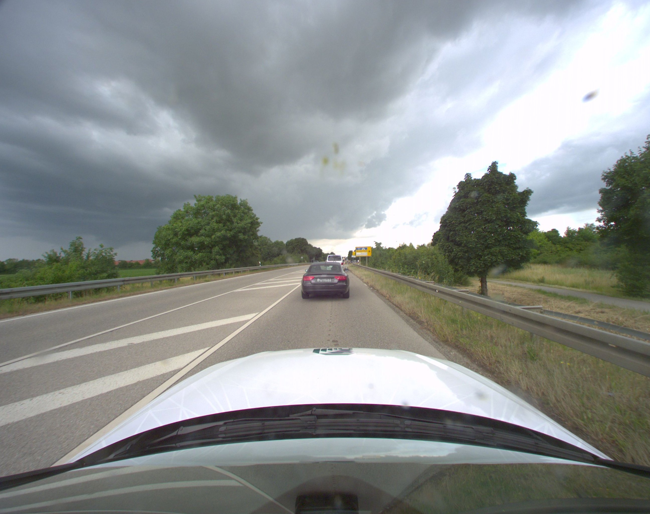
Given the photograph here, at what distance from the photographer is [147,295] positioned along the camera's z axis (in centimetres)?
1060

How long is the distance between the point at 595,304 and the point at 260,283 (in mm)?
17229

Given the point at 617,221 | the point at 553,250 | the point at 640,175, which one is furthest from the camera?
the point at 553,250

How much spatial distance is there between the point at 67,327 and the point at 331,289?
6773mm

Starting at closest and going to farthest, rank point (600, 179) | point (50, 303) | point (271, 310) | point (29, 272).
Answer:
point (271, 310) < point (50, 303) < point (29, 272) < point (600, 179)

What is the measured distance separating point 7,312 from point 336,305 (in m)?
9.58

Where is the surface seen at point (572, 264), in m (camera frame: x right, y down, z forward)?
(39.79, 1.47, 39.84)

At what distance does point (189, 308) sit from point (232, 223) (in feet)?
74.0

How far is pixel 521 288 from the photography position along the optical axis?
2111cm

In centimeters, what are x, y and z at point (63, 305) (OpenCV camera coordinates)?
(-887, 165, 811)

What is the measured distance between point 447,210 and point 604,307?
963cm

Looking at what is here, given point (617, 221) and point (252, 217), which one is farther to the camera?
point (252, 217)

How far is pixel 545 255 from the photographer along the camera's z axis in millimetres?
48759

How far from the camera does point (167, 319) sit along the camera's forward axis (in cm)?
625

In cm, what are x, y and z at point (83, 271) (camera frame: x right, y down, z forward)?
(-1106, 70, 1092)

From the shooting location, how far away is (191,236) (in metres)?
30.0

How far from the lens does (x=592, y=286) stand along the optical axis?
21.6 meters

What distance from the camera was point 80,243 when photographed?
12.0 metres

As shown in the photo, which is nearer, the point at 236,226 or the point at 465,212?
the point at 465,212

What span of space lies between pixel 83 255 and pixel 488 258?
21456mm

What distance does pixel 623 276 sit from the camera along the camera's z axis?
586 inches

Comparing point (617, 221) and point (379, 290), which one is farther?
point (617, 221)

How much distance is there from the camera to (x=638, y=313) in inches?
348
